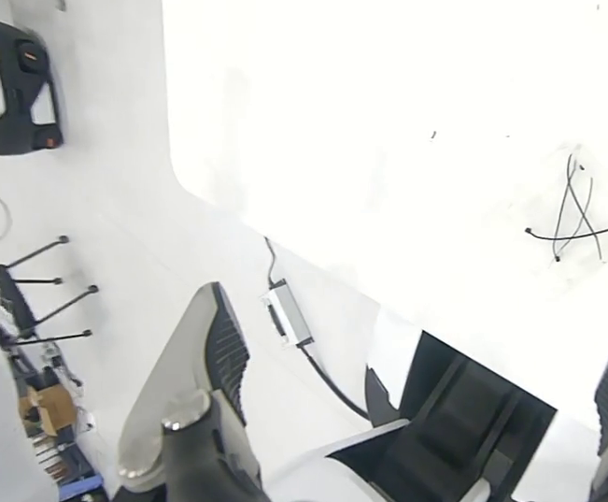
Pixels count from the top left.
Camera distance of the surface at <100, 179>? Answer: 2930 millimetres
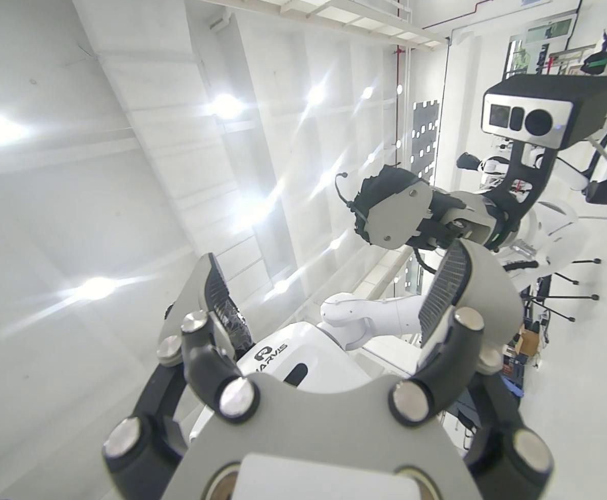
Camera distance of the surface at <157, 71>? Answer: 2085 millimetres
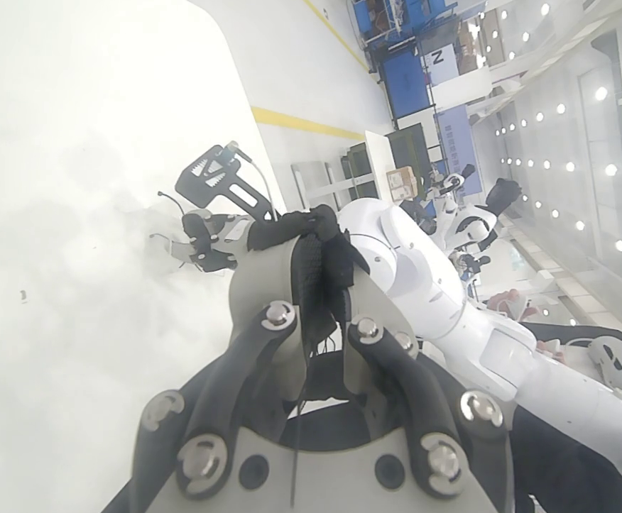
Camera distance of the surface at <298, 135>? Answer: 2470 millimetres
